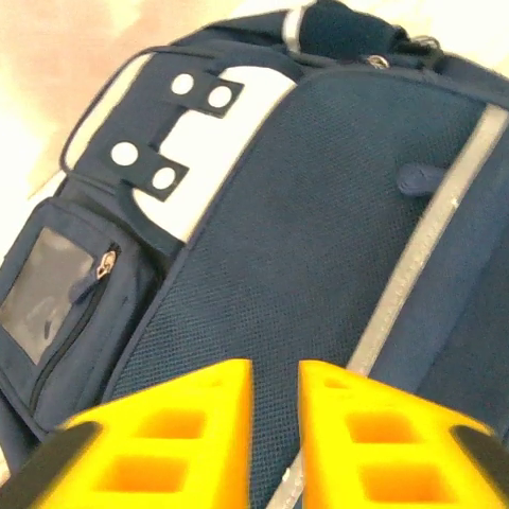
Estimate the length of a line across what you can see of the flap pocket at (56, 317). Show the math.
Physical span ≈ 12.9 cm
Opposite edges: (13, 404), (105, 221)
Span in pixels = sqrt((105 - 13)^2 + (404 - 221)^2) = 205 px
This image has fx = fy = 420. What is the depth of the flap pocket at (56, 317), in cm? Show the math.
Distance = focal length * physical span / span in pixels = 420 * 12.9 / 205 = 26.4 cm
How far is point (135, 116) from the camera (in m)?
0.276
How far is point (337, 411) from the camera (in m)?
0.068
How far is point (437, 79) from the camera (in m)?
0.183
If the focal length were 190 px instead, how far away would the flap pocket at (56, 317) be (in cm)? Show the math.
Distance = focal length * physical span / span in pixels = 190 * 12.9 / 205 = 12.0 cm
